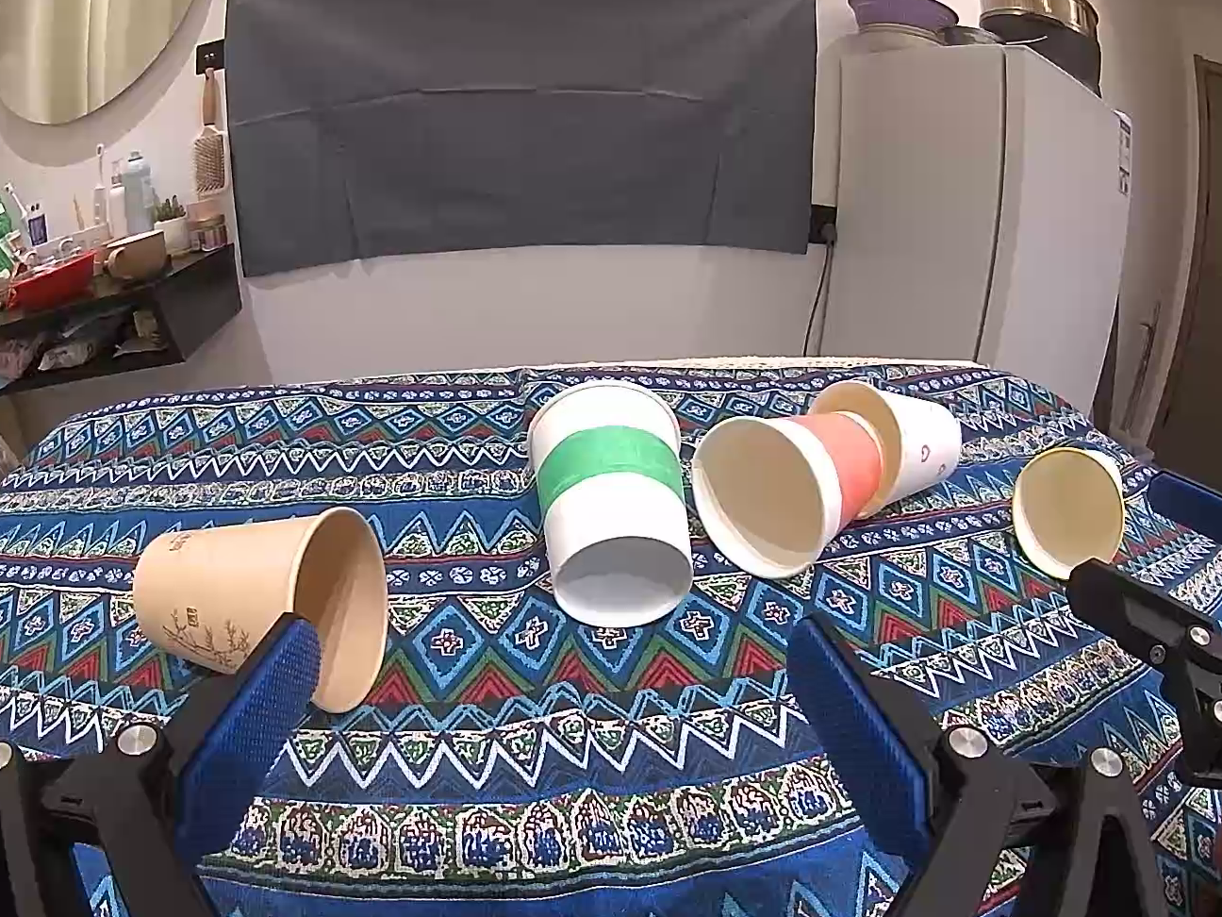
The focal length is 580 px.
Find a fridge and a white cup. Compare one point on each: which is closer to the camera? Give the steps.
Fridge: pixel (983, 170), depth: about 66.2 cm
White cup: pixel (606, 442), depth: about 23.4 cm
Depths: 23.4 < 66.2
Closer to the camera: white cup
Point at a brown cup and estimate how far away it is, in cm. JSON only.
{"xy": [208, 591], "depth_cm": 16.3}
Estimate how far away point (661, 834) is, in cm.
14.6
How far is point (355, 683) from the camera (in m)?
0.20
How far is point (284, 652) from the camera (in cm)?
9.4
